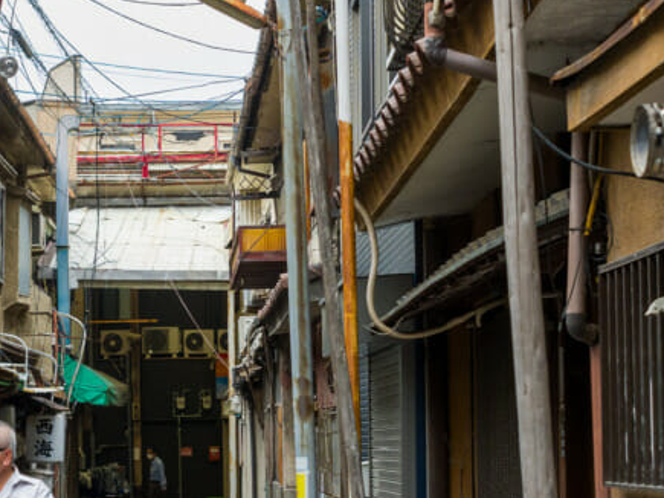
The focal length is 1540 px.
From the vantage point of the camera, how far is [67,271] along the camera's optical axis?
96.0 ft

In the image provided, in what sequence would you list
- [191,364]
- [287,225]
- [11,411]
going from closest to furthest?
[287,225]
[11,411]
[191,364]

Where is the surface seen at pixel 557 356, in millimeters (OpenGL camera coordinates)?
(1365, -651, -9238)

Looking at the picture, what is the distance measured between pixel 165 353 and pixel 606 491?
128ft

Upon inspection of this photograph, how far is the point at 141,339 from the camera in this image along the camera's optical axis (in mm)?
45461

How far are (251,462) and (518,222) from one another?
26867 mm

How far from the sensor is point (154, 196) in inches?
1391

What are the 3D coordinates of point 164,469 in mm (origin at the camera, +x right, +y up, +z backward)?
(-4741, -6235, -43196)

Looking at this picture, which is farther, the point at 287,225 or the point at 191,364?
the point at 191,364

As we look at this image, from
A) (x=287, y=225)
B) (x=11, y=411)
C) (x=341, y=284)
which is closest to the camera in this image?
(x=341, y=284)

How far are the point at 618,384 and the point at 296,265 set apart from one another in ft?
15.7

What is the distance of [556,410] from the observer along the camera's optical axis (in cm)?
944

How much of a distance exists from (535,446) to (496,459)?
5.55 metres

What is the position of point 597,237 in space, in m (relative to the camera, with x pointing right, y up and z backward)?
(1.22, 0.05, -7.03)

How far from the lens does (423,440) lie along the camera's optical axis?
12240 millimetres

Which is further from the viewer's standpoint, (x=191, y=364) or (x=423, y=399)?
(x=191, y=364)

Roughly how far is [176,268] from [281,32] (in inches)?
875

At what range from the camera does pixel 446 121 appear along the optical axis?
8.17m

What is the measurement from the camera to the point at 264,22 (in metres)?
11.8

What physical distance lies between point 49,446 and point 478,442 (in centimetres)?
1747

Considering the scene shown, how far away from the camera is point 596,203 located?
7.00 metres

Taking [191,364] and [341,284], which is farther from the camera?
[191,364]

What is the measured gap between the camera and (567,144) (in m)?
8.50
